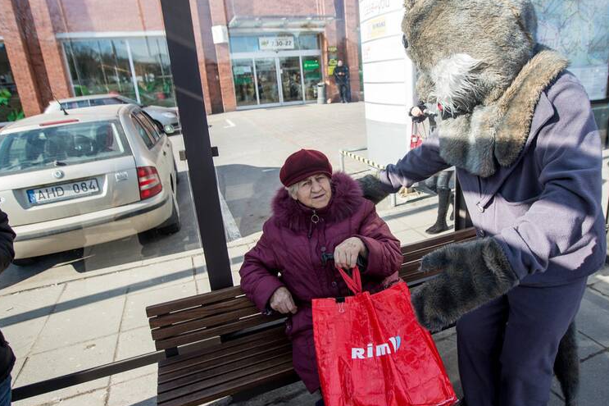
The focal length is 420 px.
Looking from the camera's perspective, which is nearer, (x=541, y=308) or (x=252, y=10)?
(x=541, y=308)

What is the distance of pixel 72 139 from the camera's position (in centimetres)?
305

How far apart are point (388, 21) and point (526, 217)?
168 inches

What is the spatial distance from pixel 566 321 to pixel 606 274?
7.11 feet

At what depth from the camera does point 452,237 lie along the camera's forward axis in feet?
8.92

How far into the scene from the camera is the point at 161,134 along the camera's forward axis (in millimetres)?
3224

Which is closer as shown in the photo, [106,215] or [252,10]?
[252,10]

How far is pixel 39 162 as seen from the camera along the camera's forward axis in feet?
10.1

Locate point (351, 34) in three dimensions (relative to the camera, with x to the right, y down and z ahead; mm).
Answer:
(476, -1667, 4065)

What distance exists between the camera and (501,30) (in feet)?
4.39

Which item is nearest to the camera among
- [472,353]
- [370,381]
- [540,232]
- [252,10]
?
[540,232]

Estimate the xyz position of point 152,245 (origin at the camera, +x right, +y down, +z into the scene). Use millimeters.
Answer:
(-1428, 407, 4204)

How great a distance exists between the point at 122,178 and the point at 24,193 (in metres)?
0.67

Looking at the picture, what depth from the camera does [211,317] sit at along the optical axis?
2262 millimetres

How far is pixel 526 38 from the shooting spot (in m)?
1.38

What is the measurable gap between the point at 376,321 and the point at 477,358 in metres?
0.72

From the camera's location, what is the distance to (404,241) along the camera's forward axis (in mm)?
4309

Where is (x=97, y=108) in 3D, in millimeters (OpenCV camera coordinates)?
(-1214, -565, 2642)

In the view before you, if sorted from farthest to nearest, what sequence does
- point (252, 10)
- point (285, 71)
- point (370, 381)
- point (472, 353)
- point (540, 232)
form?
1. point (285, 71)
2. point (252, 10)
3. point (472, 353)
4. point (370, 381)
5. point (540, 232)

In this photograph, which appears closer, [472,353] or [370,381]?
[370,381]

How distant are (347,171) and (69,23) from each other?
4.09 metres

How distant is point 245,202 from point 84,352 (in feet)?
6.32

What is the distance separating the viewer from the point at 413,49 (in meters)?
1.58
